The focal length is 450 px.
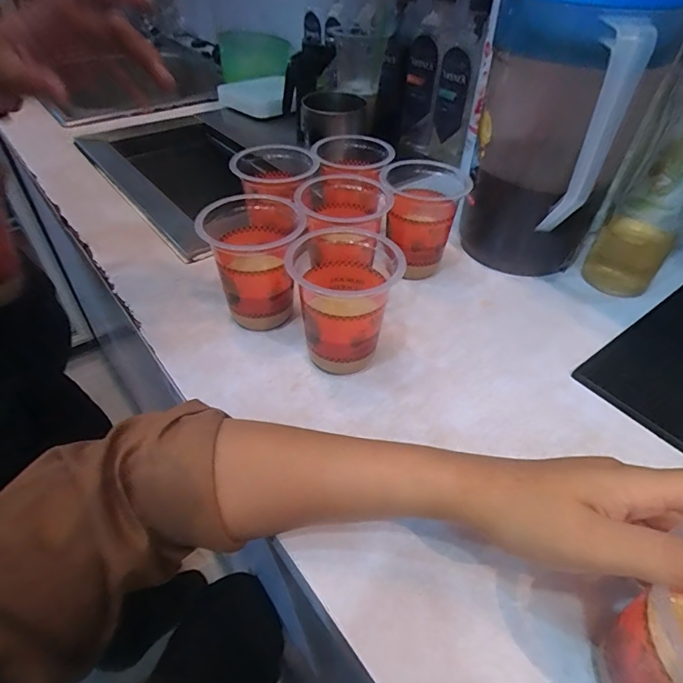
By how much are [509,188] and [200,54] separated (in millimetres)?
1130

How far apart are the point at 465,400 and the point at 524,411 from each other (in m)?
0.050

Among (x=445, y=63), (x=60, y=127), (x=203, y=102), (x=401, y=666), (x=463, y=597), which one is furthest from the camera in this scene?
(x=203, y=102)

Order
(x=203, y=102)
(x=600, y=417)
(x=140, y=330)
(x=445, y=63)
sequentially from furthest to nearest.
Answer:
(x=203, y=102) → (x=445, y=63) → (x=140, y=330) → (x=600, y=417)

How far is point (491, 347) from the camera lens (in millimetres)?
427

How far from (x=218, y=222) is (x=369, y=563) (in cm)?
30.9

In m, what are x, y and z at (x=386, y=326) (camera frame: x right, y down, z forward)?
(0.045, -0.015, 0.451)

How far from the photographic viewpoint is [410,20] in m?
0.720

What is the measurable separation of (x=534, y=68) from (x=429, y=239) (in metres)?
0.177

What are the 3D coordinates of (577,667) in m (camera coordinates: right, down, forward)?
(0.131, 0.182, 0.253)

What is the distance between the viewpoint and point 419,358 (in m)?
0.420

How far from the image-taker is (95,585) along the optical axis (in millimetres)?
253

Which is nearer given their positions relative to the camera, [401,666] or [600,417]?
[401,666]

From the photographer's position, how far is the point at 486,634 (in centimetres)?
26.2

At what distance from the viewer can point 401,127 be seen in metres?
0.772

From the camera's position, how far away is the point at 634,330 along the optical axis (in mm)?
451

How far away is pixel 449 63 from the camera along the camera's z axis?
65.5 centimetres

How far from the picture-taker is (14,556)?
0.236 metres

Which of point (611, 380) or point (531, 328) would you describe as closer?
point (611, 380)

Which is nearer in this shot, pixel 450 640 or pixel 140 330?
pixel 450 640

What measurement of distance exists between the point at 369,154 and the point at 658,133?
0.946ft

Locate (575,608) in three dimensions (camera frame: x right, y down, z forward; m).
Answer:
(0.141, 0.161, 0.273)

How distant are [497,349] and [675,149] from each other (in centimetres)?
28.3
